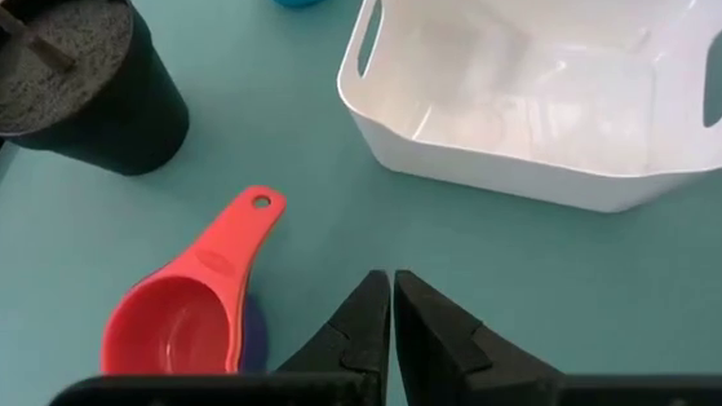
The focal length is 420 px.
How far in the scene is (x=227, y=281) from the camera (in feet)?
0.70

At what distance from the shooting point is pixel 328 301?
0.27 meters

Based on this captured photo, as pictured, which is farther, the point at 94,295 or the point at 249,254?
the point at 94,295

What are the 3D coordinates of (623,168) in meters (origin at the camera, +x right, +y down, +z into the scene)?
(0.171, -0.022, 0.275)

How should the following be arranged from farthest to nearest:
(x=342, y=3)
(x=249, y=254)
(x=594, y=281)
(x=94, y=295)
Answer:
(x=342, y=3) > (x=94, y=295) > (x=594, y=281) > (x=249, y=254)

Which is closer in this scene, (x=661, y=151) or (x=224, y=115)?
(x=661, y=151)

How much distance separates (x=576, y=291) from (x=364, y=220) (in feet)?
0.46

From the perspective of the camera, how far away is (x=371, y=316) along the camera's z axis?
76 millimetres

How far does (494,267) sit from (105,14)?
29.7 centimetres

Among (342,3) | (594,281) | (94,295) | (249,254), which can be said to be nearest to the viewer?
(249,254)

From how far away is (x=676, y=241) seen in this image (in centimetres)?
25.7

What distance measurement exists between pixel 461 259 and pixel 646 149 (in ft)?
0.47

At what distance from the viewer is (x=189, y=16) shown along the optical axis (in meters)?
0.37

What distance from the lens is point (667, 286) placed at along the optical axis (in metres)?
0.25

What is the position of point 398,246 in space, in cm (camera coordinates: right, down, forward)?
(2.5, 2.9, 27.7)

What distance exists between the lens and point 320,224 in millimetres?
289

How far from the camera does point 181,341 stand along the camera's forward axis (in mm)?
238

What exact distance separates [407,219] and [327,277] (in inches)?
2.60

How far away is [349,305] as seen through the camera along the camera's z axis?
0.08 m

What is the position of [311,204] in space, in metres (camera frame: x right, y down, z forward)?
(-0.035, 0.002, 0.295)

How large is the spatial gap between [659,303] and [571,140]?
0.11 m

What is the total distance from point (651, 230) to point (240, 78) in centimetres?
31.3

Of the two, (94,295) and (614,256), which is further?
(94,295)
